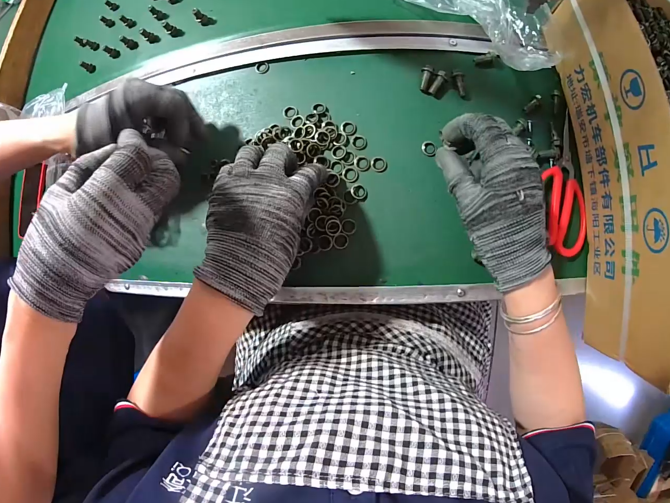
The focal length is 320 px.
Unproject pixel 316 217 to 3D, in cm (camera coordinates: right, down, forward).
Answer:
(-1.8, -3.3, 30.9)

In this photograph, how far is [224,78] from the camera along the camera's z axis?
32.0cm

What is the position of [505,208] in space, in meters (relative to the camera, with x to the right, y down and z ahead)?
(0.121, -0.029, 0.201)

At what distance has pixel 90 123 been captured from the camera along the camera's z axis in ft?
0.699

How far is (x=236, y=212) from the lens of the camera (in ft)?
0.739

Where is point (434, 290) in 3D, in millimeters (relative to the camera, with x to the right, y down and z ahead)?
(98, 38, 302)

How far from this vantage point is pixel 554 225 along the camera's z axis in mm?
274

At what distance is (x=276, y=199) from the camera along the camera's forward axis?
0.225 meters

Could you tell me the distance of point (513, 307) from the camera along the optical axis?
225 millimetres

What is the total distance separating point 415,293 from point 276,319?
0.205m

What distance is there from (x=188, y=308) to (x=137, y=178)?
11.2cm

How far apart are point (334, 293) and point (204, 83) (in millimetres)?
287

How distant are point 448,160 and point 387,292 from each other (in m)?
0.135

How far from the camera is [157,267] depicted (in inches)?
13.24

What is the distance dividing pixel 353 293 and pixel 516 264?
158 millimetres

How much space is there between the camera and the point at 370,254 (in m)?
0.311

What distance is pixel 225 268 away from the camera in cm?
22.2
